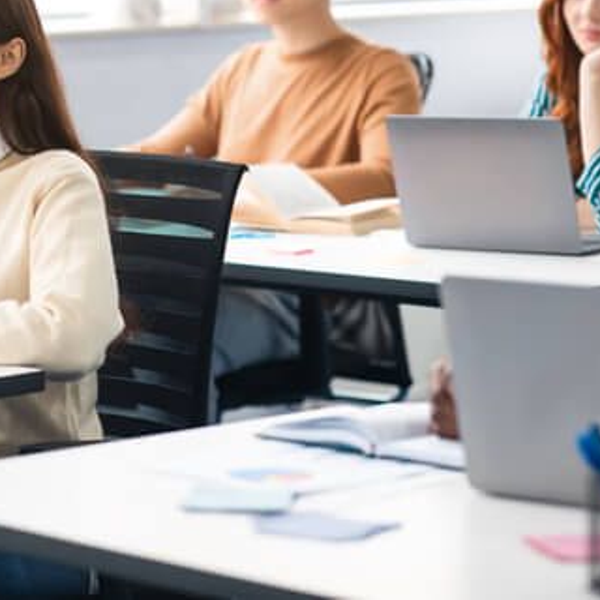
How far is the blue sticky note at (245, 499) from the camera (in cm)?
280.8
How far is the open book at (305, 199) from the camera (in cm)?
600.7
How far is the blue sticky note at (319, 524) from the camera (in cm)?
268.0
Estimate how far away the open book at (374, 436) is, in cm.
317.3
